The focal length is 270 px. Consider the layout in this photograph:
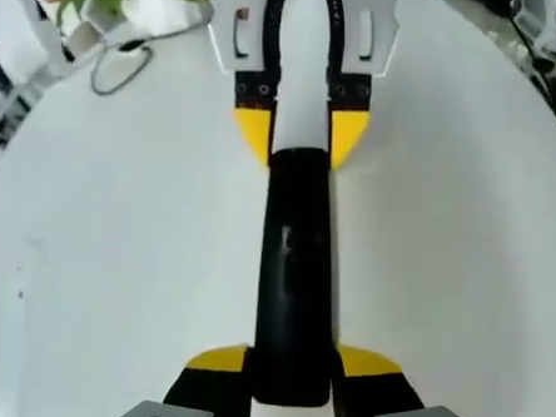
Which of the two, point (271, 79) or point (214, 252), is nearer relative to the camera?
point (271, 79)

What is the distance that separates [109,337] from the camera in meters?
0.144

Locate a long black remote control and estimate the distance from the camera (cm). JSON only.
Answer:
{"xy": [292, 267], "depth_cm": 12.7}

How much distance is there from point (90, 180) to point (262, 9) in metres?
0.241

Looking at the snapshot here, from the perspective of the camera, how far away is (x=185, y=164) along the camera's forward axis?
20.8cm

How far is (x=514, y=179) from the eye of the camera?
145mm

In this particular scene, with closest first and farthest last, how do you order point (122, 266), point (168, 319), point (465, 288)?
1. point (465, 288)
2. point (168, 319)
3. point (122, 266)

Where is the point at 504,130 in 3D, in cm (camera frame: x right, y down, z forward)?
(20.3, -7.3, 16.8)

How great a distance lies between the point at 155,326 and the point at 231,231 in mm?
80

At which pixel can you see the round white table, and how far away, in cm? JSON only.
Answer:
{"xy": [94, 267], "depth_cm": 17.5}

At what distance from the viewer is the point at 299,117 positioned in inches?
8.29

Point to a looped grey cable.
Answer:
(119, 66)

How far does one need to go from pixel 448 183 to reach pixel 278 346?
0.149m

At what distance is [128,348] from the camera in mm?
138

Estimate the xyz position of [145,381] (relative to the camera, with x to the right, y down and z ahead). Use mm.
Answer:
(-85, 107, 126)

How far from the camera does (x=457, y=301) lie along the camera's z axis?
118mm

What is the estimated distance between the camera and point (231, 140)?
0.211 m

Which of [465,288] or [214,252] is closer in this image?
[465,288]

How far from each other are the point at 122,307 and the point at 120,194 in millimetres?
102

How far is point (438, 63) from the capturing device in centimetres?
23.0
